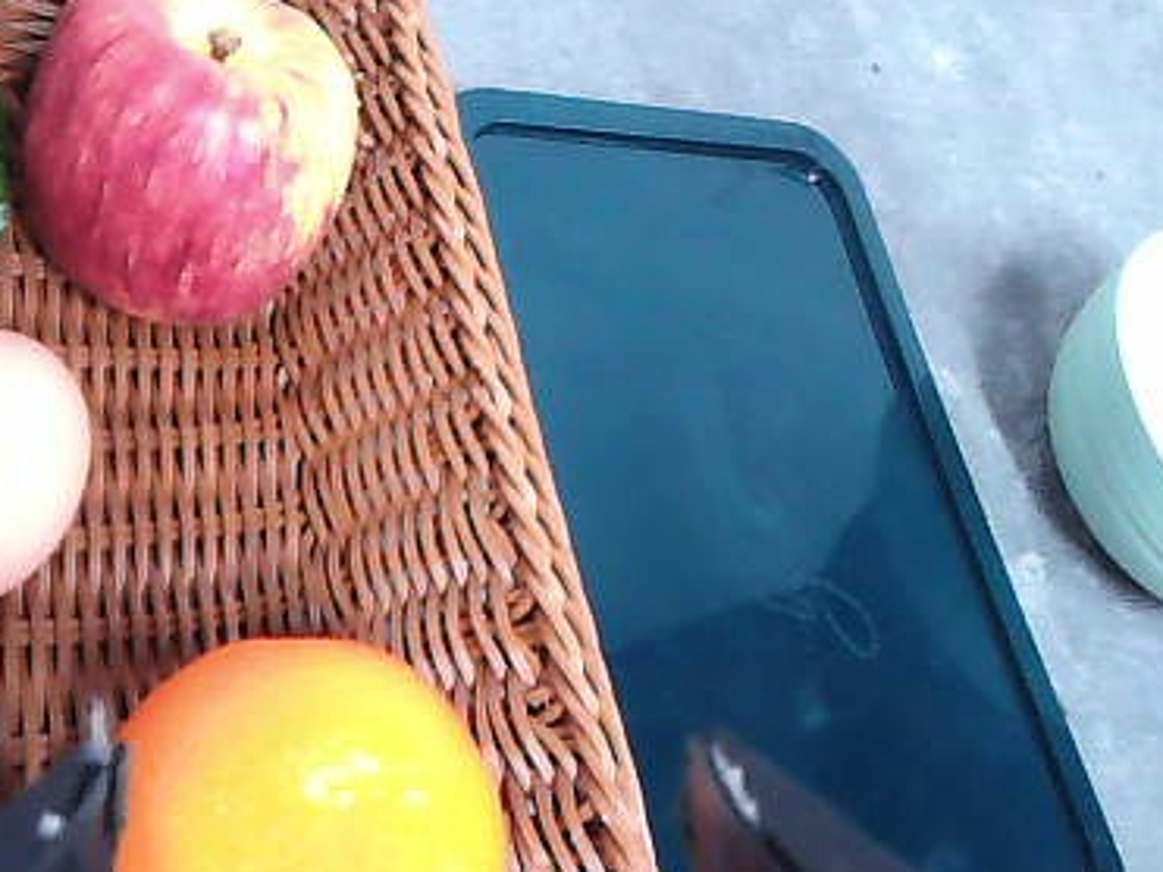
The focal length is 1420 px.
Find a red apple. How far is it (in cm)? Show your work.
Pixel: (195, 108)
Edges: (35, 72), (326, 218)
Apparent size = √((326 − 35)² + (218 − 72)²) = 326 px
True size ≈ 6.7 cm
Depth = focal length × true size ÷ apparent size = 1420 × 6.7 ÷ 326 = 29.2 cm
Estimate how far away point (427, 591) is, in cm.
31.2
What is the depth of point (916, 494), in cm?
44.1
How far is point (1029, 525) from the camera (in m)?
0.461
